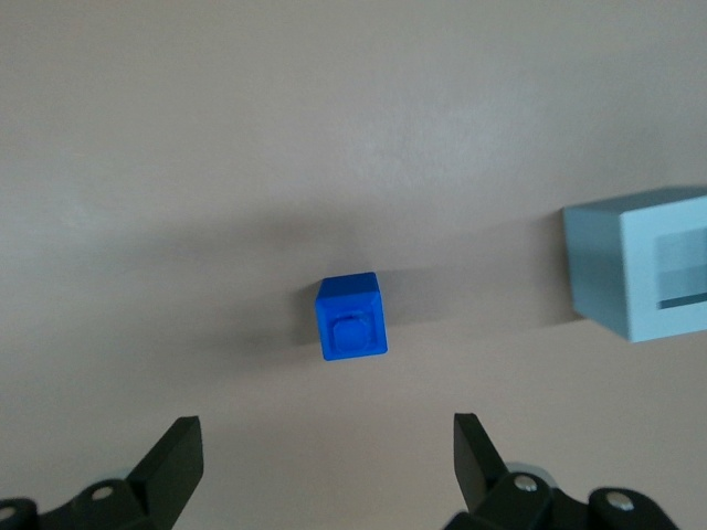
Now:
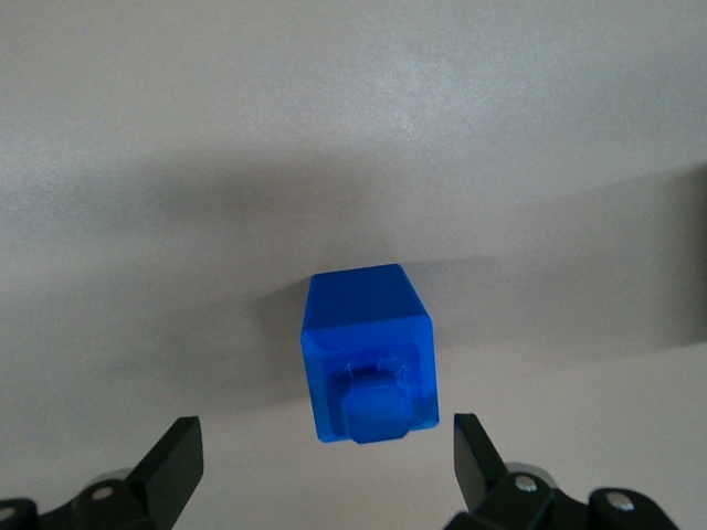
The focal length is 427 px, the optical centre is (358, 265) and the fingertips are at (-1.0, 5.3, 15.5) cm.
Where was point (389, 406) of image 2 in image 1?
[356, 334]
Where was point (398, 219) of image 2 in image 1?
[373, 245]
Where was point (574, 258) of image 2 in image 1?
[479, 269]
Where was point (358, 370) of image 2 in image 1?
[342, 317]
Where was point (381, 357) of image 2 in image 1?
[354, 311]
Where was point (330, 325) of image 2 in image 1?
[330, 296]
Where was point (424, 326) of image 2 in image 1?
[377, 296]
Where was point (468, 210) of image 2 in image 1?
[414, 240]
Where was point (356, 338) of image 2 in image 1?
[342, 302]
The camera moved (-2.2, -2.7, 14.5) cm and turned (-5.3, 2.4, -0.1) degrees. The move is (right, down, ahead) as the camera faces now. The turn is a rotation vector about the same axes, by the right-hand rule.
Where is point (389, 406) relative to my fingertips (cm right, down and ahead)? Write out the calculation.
Match in image 1: (356, 334)
Lens distortion: small
With the camera's turn undone = (356, 334) rotated by (5.3, -2.4, 0.1) degrees = (338, 294)
Disparity in y = 294 - 406 = -112 px
Pixels from centre = 294 - 265 = 29 px
Depth = (focal length * move down - pixels from centre * move ahead) / disparity = (427 * (-2.7) - 29 * 14.5) / (-112) = (-1152.9 - 420.5) / (-112) = -1573.4 / (-112) = 14.0 cm
Right of the camera = (x - centre x) * depth / focal length = (389 - 358) * 14.0 / 427 = 1.0 cm
Down from the camera = (y - centre y) * depth / focal length = (406 - 265) * 14.0 / 427 = 4.6 cm
Offset = (right, down, depth) - fingertips = (1.0, 4.6, 14.0) - (-1.0, 5.3, 15.5) = (2.0, -0.7, -1.5) cm
Is that point where the fingertips would close? maybe
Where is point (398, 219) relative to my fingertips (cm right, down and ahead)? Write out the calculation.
Match in image 1: (373, 245)
Lens distortion: small
With the camera's turn undone = (373, 245) rotated by (5.3, -2.4, 0.1) degrees = (355, 205)
Disparity in x = 355 - 398 = -43 px
Pixels from centre = 355 - 358 = -3 px
Depth = (focal length * move right - pixels from centre * move ahead) / disparity = (427 * (-2.2) - (-3) * 14.5) / (-43) = (-939.4 - (-43.5)) / (-43) = -895.9 / (-43) = 20.8 cm
Right of the camera = (x - centre x) * depth / focal length = (398 - 358) * 20.8 / 427 = 1.9 cm
Down from the camera = (y - centre y) * depth / focal length = (219 - 265) * 20.8 / 427 = -2.2 cm
Offset = (right, down, depth) - fingertips = (1.9, -2.2, 20.8) - (-1.0, 5.3, 15.5) = (2.9, -7.5, 5.3) cm
Is that point where the fingertips would close? no
